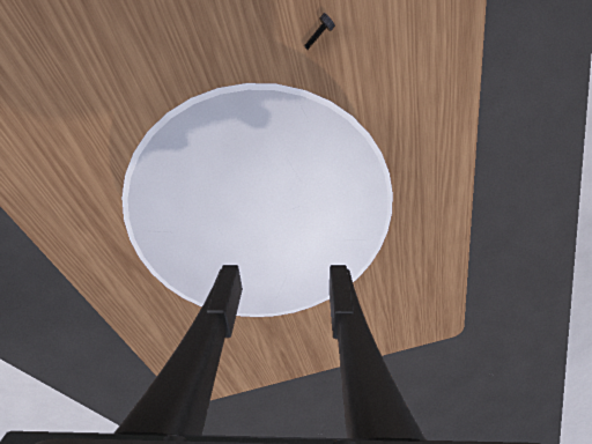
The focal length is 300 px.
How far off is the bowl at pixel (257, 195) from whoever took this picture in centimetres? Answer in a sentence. The bowl at pixel (257, 195) is at a depth of 22.6 centimetres.
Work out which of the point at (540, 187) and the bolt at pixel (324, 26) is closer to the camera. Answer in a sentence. Checking the point at (540, 187) against the bolt at pixel (324, 26), the one with less depth is the bolt at pixel (324, 26).
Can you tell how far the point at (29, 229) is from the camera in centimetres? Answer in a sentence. From the lens, the point at (29, 229) is about 22.4 centimetres away.
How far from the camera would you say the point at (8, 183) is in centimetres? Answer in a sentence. From the viewpoint of this photo, the point at (8, 183) is 20.5 centimetres away.
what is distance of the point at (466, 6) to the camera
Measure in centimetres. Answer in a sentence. In this image, the depth of the point at (466, 6) is roughly 18.1 centimetres.
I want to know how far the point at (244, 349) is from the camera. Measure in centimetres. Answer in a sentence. In camera coordinates, the point at (244, 349) has a depth of 32.3 centimetres.
